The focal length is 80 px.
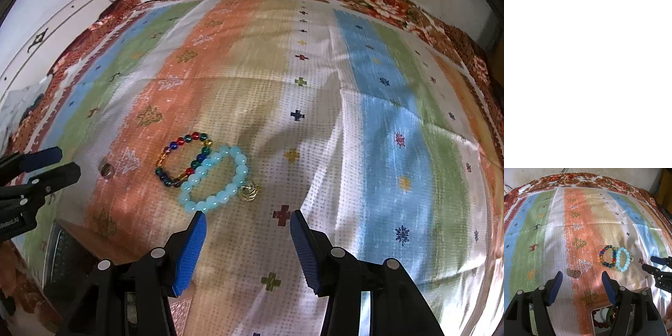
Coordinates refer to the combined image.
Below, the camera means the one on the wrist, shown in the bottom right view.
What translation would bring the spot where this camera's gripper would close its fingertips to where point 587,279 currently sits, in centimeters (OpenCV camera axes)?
(1.0, 2.9, 5.2)

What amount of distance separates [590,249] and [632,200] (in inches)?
26.53

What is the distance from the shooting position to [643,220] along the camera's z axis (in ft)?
1.17

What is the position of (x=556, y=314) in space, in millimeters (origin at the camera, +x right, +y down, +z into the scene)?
(-68, 141, 125)

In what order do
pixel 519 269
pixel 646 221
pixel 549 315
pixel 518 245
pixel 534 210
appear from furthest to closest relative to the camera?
pixel 646 221
pixel 534 210
pixel 518 245
pixel 519 269
pixel 549 315

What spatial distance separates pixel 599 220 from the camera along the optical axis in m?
0.29

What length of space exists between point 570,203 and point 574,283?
13.75 inches

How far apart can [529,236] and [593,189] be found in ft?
1.81

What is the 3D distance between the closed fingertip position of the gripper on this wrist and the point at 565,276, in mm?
65

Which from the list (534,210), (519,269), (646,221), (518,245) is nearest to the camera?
(519,269)

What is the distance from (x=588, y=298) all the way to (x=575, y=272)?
70 millimetres

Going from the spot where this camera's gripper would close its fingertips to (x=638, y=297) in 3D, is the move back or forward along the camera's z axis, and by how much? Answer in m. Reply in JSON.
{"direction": "back", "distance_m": 0.066}

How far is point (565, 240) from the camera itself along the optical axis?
0.22 meters

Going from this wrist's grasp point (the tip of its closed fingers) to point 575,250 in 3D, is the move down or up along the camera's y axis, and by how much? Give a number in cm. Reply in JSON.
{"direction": "up", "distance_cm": 4.1}

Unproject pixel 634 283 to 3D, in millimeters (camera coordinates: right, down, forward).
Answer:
(138, 89, 192)

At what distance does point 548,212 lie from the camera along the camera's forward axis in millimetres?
277

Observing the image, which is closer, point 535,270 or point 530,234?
point 535,270

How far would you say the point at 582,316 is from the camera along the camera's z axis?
0.14m

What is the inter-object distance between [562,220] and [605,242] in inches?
6.70

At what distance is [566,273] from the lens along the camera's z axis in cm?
17.9

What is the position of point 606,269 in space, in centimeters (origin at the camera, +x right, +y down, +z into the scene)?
(4.9, 4.4, 20.2)

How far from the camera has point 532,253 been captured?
18.5 centimetres

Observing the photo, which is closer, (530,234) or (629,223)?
(530,234)

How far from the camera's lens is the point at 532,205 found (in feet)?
0.98

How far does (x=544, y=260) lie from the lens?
7.22 inches

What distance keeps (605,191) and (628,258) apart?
54.2cm

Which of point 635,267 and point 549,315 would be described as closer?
point 549,315
